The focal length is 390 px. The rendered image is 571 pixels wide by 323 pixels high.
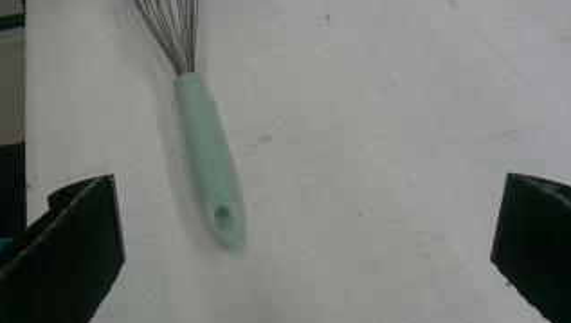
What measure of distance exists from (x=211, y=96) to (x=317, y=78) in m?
0.084

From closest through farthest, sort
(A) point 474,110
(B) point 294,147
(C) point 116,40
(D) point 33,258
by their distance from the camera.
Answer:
(D) point 33,258
(B) point 294,147
(A) point 474,110
(C) point 116,40

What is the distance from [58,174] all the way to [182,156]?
8.4cm

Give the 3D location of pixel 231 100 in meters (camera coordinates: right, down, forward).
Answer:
(-0.041, -0.046, 0.297)

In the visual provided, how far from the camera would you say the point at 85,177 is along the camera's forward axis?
0.254 metres

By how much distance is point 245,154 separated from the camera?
0.270 m

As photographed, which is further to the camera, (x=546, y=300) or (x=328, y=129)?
(x=328, y=129)

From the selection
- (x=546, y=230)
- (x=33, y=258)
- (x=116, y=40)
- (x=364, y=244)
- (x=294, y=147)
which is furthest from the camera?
(x=116, y=40)

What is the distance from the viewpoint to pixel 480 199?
256 millimetres

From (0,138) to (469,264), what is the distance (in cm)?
125.1

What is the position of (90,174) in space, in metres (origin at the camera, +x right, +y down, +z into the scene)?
(-0.131, 0.008, 0.256)

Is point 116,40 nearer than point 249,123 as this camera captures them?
No

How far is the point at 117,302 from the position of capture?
0.689 ft

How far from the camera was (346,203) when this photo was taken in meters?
0.250

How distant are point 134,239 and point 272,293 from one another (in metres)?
0.090

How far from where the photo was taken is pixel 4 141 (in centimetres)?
106.2

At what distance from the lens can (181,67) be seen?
31.2 centimetres

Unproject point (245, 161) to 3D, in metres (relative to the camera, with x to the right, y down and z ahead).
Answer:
(-0.027, 0.000, 0.266)

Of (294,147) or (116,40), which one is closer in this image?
(294,147)

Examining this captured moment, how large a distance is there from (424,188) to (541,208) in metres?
0.181

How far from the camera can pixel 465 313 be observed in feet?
0.704

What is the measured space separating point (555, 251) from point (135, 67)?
0.308 m

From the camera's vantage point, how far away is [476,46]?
340 millimetres
